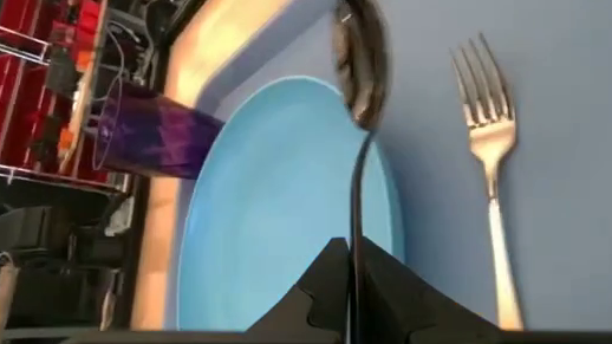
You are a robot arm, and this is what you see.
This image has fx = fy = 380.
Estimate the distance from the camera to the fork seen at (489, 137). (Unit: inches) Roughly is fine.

7

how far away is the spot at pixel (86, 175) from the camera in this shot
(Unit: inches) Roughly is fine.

146

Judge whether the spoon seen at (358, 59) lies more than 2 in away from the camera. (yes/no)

yes

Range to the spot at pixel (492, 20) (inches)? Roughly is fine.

7

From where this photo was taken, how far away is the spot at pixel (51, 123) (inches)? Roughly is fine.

138

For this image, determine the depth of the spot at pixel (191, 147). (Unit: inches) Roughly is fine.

14

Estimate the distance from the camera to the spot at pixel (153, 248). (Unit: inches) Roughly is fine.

21

